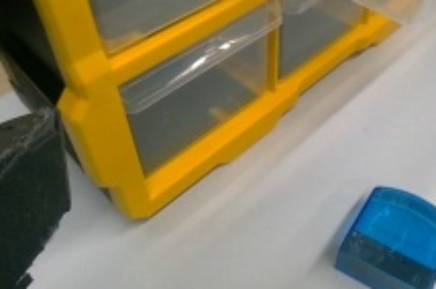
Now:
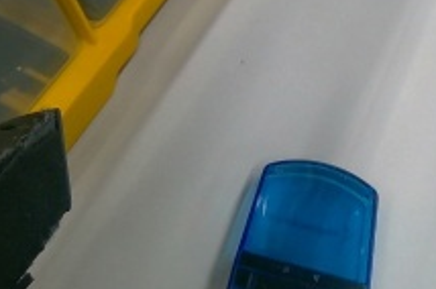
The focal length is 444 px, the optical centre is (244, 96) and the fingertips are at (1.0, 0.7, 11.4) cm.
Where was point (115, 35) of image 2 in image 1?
[287, 90]
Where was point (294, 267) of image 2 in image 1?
[386, 247]
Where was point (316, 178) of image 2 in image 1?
[409, 207]
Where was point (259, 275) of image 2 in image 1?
[362, 246]
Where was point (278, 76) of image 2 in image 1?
[389, 143]
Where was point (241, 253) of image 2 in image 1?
[349, 234]
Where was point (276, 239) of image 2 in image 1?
[375, 229]
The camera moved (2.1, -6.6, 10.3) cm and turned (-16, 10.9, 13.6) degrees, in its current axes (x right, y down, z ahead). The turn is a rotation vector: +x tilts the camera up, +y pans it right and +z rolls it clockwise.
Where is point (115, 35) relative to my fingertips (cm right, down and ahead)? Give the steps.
Same point in image 1: (287, 90)
Lens distortion: small
Corrected for the turn = (287, 90) rotated by (16, -10.9, -13.6) degrees = (185, -37)
Disparity in y = -37 - 35 = -72 px
Pixels from centre = -37 - 96 = -133 px
Depth = (focal length * move down - pixels from centre * move ahead) / disparity = (444 * (-6.6) - (-133) * 10.3) / (-72) = (-2930.4 - (-1369.9)) / (-72) = -1560.5 / (-72) = 21.7 cm
Right of the camera = (x - centre x) * depth / focal length = (115 - 244) * 21.7 / 444 = -6.3 cm
Down from the camera = (y - centre y) * depth / focal length = (35 - 96) * 21.7 / 444 = -3.0 cm
Offset = (right, down, depth) - fingertips = (-6.3, -3.0, 21.7) - (1.0, 0.7, 11.4) = (-7.3, -3.7, 10.3) cm
Is that point where the fingertips would close? no
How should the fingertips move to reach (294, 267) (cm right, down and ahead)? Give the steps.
Same point in image 1: (386, 247)
Lens distortion: small
Corrected for the turn = (386, 247) rotated by (16, -10.9, -13.6) degrees = (308, 90)
Disparity in y = 90 - 267 = -177 px
Pixels from centre = 90 - 96 = -6 px
Depth = (focal length * move down - pixels from centre * move ahead) / disparity = (444 * (-6.6) - (-6) * 10.3) / (-177) = (-2930.4 - (-61.8)) / (-177) = -2868.6 / (-177) = 16.2 cm
Right of the camera = (x - centre x) * depth / focal length = (294 - 244) * 16.2 / 444 = 1.8 cm
Down from the camera = (y - centre y) * depth / focal length = (267 - 96) * 16.2 / 444 = 6.2 cm
Offset = (right, down, depth) - fingertips = (1.8, 6.2, 16.2) - (1.0, 0.7, 11.4) = (0.8, 5.5, 4.8) cm
Is that point where the fingertips would close? no
